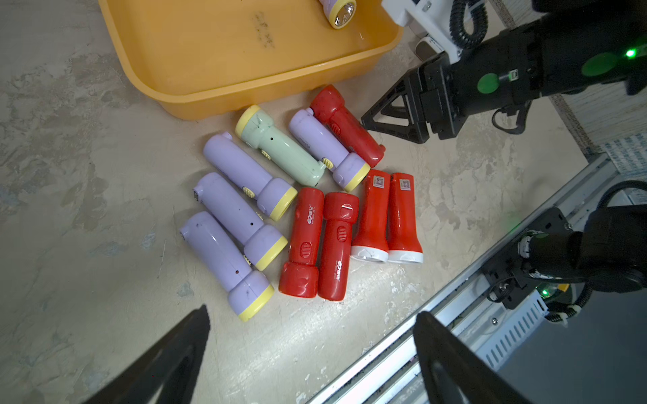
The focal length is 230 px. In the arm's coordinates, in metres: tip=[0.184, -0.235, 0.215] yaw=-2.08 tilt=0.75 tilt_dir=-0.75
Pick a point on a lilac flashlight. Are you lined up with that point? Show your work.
Lilac flashlight: pixel (264, 241)
Going straight down, the gripper lands at: (281, 284)
Gap right in the picture ≈ -0.022 m
Gap up in the picture ≈ 0.043 m
Picture right, in the arm's axes = (cos(yaw), sin(yaw)) = (cos(-2.08), sin(-2.08)) = (-0.487, -0.873)
Picture up, in the arm's axes = (-sin(yaw), cos(yaw)) = (0.873, -0.487)
Move = gap right * picture right + gap up * picture up = -0.022 * (-0.487, -0.873) + 0.043 * (0.873, -0.487) = (0.048, -0.002) m
New position = tip + move = (0.184, -0.235) + (0.048, -0.002) = (0.232, -0.237) m
Distance to move = sqrt(0.048^2 + (-0.002)^2) = 0.048 m
Lined up (within 0.02 m)? 0.048 >= 0.02, so no
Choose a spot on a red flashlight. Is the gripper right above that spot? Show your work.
Red flashlight: pixel (342, 204)
Going straight down, the gripper lands at: (281, 284)
Gap right in the picture ≈ 0.070 m
Gap up in the picture ≈ 0.086 m
Picture right, in the arm's axes = (cos(yaw), sin(yaw)) = (cos(-2.08), sin(-2.08)) = (-0.487, -0.873)
Picture up, in the arm's axes = (-sin(yaw), cos(yaw)) = (0.873, -0.487)
Move = gap right * picture right + gap up * picture up = 0.070 * (-0.487, -0.873) + 0.086 * (0.873, -0.487) = (0.041, -0.103) m
New position = tip + move = (0.184, -0.235) + (0.041, -0.103) = (0.225, -0.338) m
Distance to move = sqrt(0.041^2 + (-0.103)^2) = 0.111 m
Lined up (within 0.02 m)? 0.111 >= 0.02, so no
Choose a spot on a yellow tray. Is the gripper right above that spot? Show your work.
Yellow tray: pixel (212, 56)
Going straight down, the gripper lands at: (281, 284)
Gap right in the picture ≈ -0.105 m
Gap up in the picture ≈ 0.285 m
Picture right, in the arm's axes = (cos(yaw), sin(yaw)) = (cos(-2.08), sin(-2.08)) = (-0.487, -0.873)
Picture up, in the arm's axes = (-sin(yaw), cos(yaw)) = (0.873, -0.487)
Move = gap right * picture right + gap up * picture up = -0.105 * (-0.487, -0.873) + 0.285 * (0.873, -0.487) = (0.300, -0.047) m
New position = tip + move = (0.184, -0.235) + (0.300, -0.047) = (0.484, -0.282) m
Distance to move = sqrt(0.300^2 + (-0.047)^2) = 0.304 m
Lined up (within 0.02 m)? 0.304 >= 0.02, so no
